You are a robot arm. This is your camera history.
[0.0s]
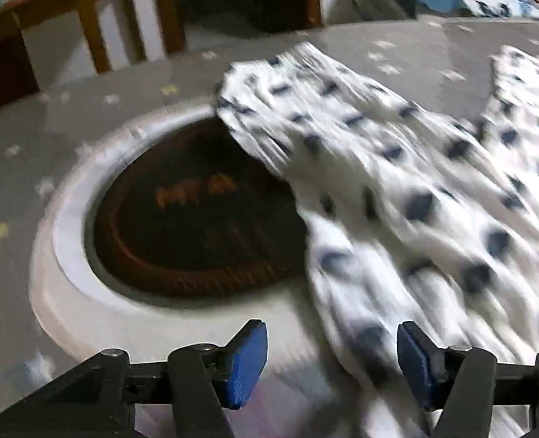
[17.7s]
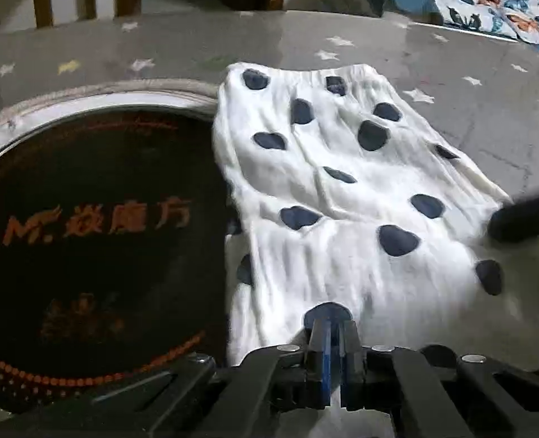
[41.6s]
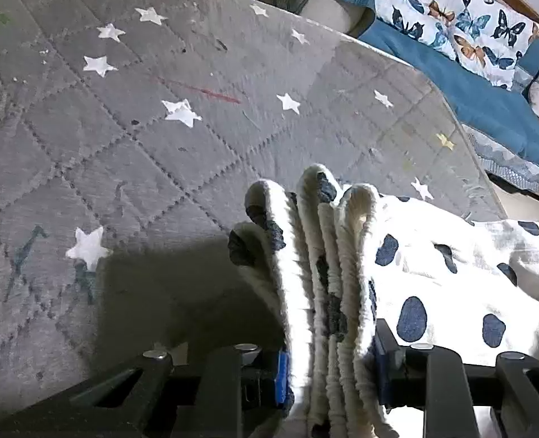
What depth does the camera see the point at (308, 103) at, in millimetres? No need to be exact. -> 347 mm, roughly.
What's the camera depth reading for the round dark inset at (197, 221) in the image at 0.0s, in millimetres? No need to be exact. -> Depth: 288 mm.
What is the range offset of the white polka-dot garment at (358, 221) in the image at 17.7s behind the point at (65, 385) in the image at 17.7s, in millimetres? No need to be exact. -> Something like 51 mm.
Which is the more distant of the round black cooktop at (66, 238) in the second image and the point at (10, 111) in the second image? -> The point at (10, 111) in the second image sits farther back.
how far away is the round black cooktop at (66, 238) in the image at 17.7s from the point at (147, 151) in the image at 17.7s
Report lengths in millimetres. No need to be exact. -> 83 mm or so.
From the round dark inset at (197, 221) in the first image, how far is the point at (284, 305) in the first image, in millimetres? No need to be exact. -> Approximately 98 mm.
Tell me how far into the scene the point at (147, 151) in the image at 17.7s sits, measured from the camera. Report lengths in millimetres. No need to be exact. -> It's roughly 264 mm from the lens.
